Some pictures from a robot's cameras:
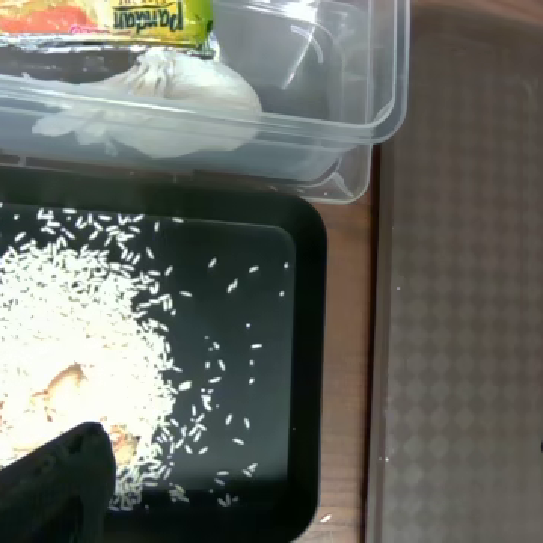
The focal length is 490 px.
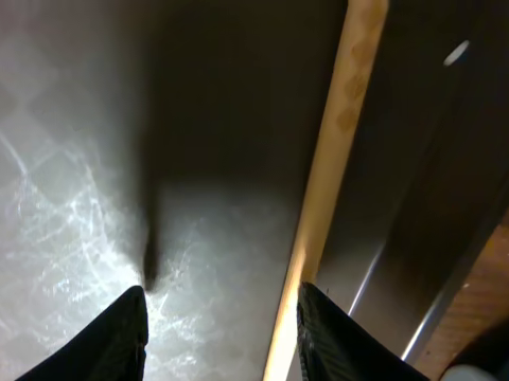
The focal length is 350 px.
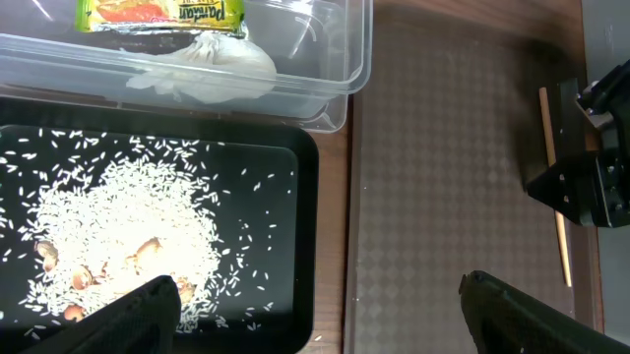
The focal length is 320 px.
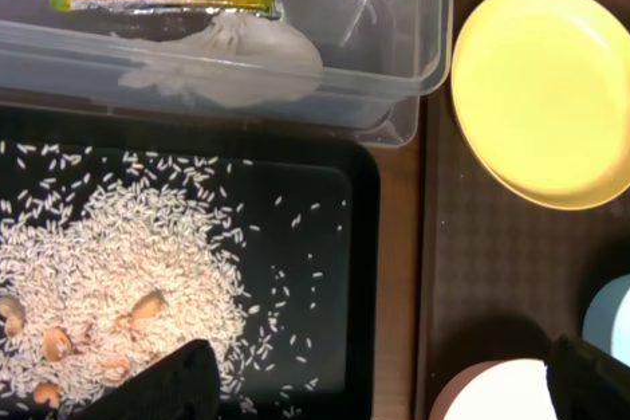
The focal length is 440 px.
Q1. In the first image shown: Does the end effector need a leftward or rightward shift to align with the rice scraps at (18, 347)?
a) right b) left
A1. b

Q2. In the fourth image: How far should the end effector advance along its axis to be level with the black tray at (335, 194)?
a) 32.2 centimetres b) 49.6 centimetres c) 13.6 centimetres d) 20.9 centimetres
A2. d

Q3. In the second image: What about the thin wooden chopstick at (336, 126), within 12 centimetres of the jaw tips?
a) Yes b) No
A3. a

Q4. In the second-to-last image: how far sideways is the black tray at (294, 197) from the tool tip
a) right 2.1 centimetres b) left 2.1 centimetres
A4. b

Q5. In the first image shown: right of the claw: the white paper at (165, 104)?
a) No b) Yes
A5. a

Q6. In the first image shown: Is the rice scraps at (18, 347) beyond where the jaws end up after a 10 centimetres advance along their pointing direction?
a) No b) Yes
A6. b

